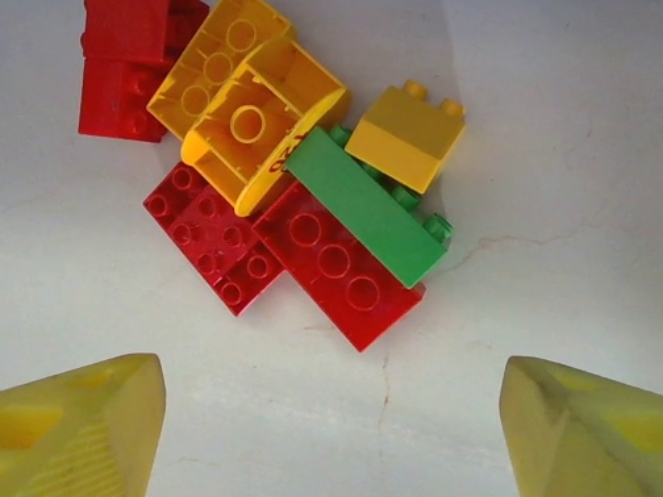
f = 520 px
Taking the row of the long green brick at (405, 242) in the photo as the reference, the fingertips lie below it.
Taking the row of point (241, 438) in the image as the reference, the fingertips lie above it.
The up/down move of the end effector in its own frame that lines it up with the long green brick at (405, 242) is 2.1 cm down.
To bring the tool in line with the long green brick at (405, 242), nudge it right.
